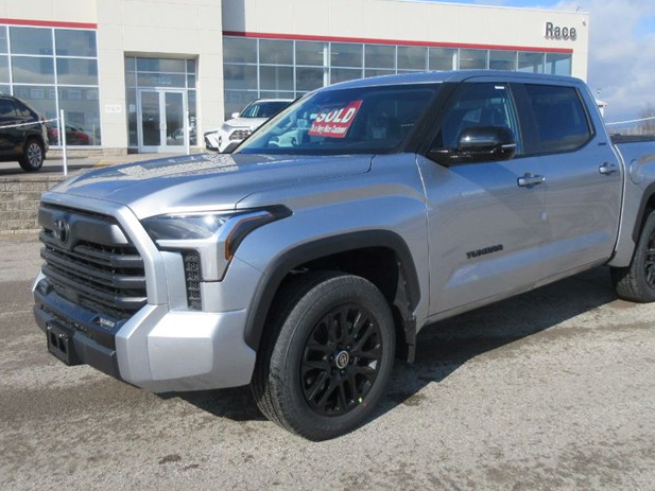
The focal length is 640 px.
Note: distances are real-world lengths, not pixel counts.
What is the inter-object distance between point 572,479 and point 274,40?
79.4 feet

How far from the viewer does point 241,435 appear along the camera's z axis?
3331mm

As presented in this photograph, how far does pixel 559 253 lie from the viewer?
4.45 meters

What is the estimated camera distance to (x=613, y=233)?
5002 millimetres

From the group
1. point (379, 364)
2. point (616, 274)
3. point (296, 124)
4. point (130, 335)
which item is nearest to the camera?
point (130, 335)

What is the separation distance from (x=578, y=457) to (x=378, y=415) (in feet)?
3.34

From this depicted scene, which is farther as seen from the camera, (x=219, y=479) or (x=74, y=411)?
(x=74, y=411)

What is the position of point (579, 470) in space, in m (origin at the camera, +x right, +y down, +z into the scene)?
(1.14, 1.02, 2.96)

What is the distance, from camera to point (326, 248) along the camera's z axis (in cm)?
302

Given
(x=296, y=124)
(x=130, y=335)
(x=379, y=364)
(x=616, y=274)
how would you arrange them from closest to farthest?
(x=130, y=335)
(x=379, y=364)
(x=296, y=124)
(x=616, y=274)

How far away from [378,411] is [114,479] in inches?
55.0

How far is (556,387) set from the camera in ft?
12.7

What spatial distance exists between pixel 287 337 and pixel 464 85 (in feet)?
6.60

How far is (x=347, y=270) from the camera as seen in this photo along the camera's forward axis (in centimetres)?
348

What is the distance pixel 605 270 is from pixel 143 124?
2050 cm

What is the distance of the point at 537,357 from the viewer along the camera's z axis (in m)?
4.36

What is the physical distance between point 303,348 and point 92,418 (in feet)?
4.50

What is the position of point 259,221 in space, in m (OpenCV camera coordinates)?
(-0.30, -0.11, 2.83)

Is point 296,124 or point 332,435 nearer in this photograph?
point 332,435

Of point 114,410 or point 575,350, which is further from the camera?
point 575,350

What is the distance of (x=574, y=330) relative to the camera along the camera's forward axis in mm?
4957

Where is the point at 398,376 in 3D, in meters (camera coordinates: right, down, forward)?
(0.45, 0.82, 4.07)

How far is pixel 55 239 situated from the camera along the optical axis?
10.9ft
